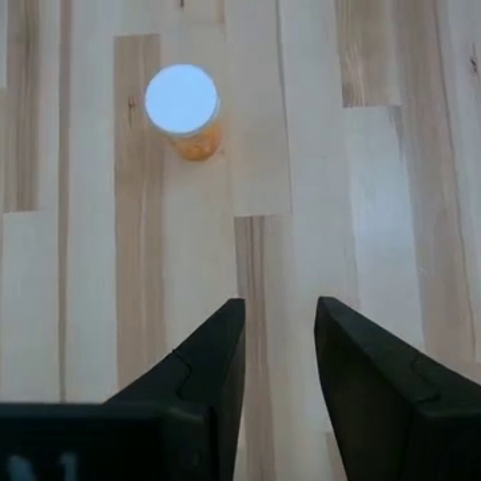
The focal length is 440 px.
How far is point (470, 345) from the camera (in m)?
0.307
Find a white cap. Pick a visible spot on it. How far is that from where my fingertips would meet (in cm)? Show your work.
Where the fingertips would meet: pixel (281, 317), depth ~ 10.9 cm
White cap: pixel (183, 100), depth ~ 26.8 cm
Ahead = object depth - fingertip depth = 26.8 - 10.9 = 15.9 cm
Right of the fingertips ~ -4.5 cm
Down from the fingertips ~ -10.6 cm
Total distance = sqrt(ahead**2 + right**2 + down**2) = sqrt(15.9**2 + (-4.5)**2 + (-10.6)**2) = 19.6 cm
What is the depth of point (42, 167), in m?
0.337
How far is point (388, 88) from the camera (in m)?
0.333
